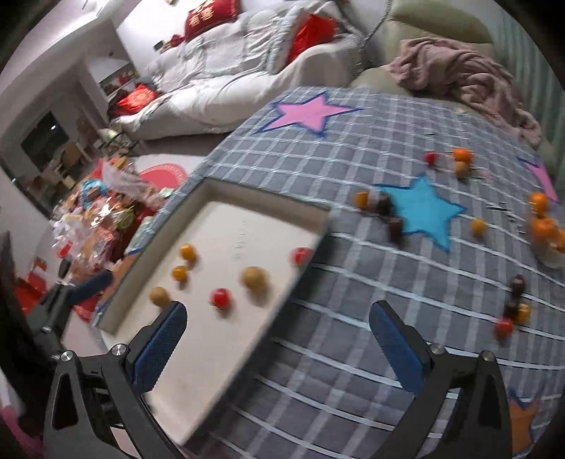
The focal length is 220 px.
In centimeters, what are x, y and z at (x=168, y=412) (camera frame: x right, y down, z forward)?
(-12.3, 19.4, 16.6)

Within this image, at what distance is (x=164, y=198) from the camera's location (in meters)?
0.706

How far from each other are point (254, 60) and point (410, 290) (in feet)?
5.671

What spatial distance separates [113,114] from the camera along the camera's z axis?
1722mm

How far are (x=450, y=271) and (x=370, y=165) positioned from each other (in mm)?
187

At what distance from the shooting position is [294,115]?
42.4 cm

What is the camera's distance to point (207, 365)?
192mm

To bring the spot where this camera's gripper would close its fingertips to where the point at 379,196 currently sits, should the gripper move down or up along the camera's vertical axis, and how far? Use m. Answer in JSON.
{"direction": "up", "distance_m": 0.089}

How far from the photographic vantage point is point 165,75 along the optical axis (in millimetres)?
1713

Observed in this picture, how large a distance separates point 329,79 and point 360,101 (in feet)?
1.473

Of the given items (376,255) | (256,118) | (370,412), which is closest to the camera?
(370,412)

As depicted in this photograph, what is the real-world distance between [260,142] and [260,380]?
1.272 feet

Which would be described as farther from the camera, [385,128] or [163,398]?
[385,128]

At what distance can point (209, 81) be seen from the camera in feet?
4.108

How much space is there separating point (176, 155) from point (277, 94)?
1.256 m

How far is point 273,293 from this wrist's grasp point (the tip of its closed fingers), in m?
0.092

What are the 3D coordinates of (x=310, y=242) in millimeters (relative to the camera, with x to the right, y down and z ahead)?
(37, 1, 242)

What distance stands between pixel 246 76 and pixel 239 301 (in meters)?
1.323

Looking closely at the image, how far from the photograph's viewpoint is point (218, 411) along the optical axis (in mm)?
150

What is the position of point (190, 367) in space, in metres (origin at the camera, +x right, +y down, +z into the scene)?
(-0.094, 0.136, 0.194)

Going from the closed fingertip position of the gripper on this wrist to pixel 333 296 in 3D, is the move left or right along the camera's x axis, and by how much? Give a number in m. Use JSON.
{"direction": "right", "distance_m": 0.055}

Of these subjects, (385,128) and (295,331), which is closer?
(295,331)

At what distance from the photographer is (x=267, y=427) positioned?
0.148 metres

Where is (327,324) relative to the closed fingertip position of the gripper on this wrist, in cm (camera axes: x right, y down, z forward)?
(4.6, 4.2, 6.2)

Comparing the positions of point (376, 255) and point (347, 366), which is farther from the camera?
point (376, 255)

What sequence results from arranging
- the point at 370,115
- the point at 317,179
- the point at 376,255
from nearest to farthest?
1. the point at 376,255
2. the point at 317,179
3. the point at 370,115

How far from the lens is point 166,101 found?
1381 mm
